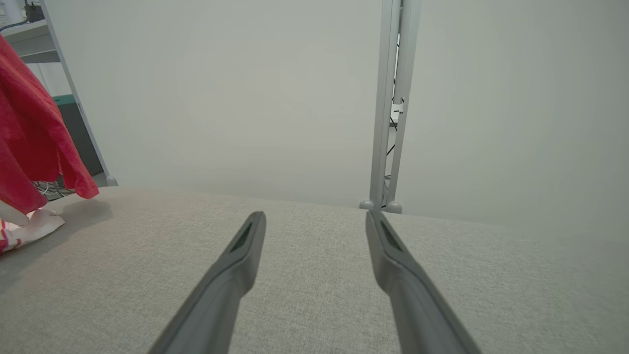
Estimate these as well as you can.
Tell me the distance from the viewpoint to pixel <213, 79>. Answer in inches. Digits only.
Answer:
26.3
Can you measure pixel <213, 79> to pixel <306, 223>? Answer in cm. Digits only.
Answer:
52.8
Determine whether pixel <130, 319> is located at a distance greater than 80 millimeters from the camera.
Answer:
Yes
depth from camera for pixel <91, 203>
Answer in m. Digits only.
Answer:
0.420
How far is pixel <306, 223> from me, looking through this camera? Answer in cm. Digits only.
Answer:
33.4
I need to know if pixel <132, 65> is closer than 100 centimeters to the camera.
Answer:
Yes
